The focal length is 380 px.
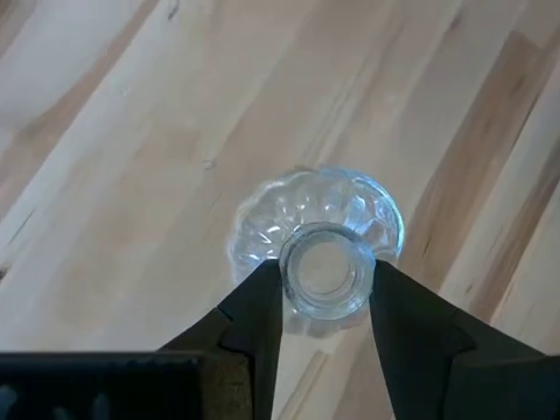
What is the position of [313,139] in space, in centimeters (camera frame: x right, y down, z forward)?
(2.3, -4.8, 25.8)

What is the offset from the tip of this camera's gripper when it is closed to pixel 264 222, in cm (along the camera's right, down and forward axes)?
(-2.0, -1.6, 1.7)

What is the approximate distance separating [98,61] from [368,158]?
0.618 feet

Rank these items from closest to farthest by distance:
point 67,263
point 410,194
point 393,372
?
point 393,372 → point 67,263 → point 410,194

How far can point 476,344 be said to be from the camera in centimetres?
6.0

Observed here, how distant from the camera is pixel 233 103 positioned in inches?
10.03

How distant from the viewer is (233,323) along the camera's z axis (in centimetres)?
6.9

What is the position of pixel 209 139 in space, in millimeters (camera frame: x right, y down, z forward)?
(-46, -46, 251)

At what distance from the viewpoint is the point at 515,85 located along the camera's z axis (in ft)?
0.901

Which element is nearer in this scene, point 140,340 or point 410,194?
point 140,340

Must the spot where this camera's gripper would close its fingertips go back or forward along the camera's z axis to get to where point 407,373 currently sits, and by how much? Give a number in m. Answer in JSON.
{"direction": "back", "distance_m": 0.033}

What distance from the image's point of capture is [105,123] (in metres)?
0.246

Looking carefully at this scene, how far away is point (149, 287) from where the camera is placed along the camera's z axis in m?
0.241

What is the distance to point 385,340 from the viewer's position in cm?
8.8

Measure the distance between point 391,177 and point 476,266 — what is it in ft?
0.288

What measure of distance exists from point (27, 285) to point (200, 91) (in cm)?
16.1

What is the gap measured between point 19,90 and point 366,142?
226 mm

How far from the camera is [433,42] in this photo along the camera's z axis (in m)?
0.272

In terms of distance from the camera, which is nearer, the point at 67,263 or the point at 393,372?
the point at 393,372

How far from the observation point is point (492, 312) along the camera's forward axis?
0.850 ft

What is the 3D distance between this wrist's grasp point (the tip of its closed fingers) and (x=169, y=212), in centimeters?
16.2

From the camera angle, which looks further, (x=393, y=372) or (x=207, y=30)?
(x=207, y=30)

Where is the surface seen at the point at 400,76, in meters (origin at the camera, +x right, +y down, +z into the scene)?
(0.087, -0.096, 0.267)

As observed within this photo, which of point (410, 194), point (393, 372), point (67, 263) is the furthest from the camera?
point (410, 194)

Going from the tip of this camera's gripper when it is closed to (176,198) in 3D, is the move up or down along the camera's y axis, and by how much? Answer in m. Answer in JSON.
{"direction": "up", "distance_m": 0.027}

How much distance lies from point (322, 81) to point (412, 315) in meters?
0.219

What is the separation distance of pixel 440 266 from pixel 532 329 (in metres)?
0.083
